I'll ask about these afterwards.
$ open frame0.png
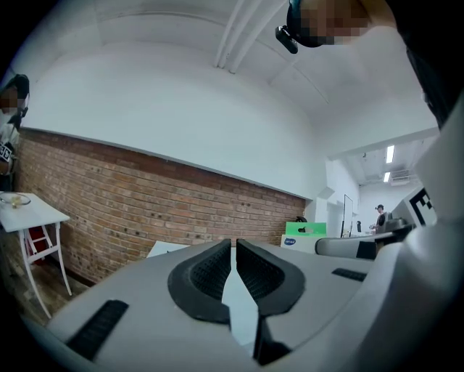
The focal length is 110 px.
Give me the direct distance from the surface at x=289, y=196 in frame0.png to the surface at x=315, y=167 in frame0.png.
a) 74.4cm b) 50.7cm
a
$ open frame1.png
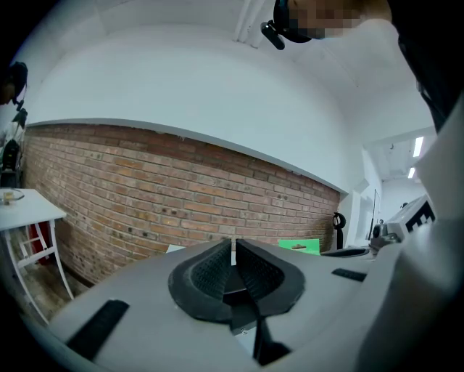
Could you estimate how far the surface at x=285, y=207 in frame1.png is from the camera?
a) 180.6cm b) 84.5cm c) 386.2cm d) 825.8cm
b
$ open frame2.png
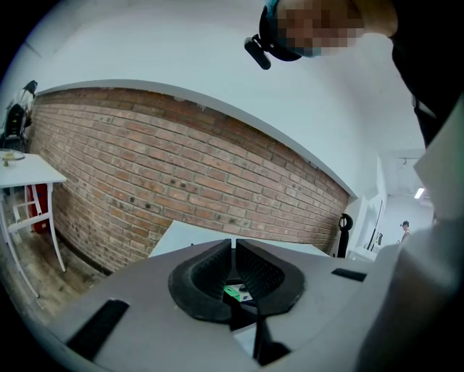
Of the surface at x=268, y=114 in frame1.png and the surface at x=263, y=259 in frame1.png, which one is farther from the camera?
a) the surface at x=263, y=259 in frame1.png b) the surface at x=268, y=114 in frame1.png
b
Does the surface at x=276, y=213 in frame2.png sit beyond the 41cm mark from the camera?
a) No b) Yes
b
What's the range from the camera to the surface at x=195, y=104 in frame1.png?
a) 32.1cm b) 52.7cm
b
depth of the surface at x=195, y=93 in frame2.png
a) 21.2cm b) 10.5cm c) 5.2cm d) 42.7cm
d
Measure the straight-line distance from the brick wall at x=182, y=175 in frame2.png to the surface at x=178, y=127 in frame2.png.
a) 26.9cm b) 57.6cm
a
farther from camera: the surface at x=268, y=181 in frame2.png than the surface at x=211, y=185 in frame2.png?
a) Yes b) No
a
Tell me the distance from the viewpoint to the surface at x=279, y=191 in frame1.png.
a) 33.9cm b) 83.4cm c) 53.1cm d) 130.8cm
b
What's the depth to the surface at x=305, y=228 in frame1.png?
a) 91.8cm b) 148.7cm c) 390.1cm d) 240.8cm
a
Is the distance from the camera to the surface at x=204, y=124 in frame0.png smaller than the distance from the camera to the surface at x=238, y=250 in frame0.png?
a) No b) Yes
a
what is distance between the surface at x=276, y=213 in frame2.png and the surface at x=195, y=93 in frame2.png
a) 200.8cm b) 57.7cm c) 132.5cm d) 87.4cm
d
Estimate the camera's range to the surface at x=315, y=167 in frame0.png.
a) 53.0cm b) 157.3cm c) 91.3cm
b
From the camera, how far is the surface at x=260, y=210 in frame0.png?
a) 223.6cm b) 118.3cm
b
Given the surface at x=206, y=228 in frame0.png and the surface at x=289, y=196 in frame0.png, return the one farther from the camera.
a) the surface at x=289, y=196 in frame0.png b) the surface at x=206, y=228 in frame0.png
a
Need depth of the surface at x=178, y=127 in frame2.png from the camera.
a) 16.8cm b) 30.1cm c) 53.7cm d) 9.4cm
c
